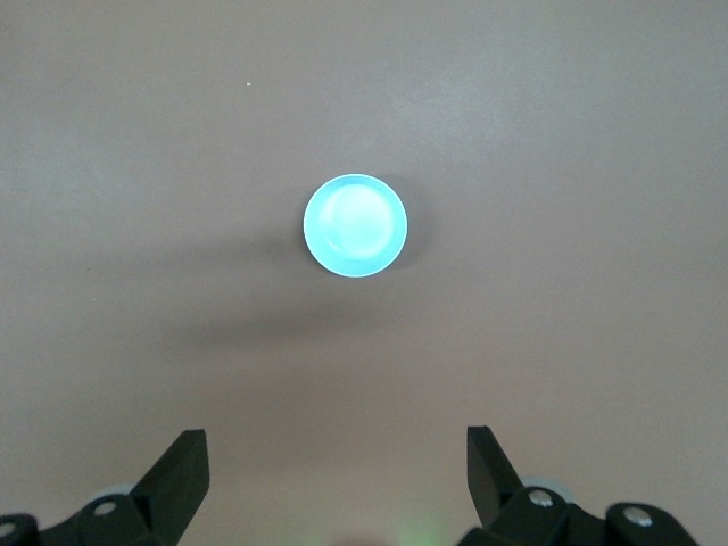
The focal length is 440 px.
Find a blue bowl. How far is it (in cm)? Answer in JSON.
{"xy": [355, 218], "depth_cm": 55.0}
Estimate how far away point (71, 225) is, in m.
0.564
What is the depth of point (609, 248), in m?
0.553
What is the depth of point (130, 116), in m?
0.531
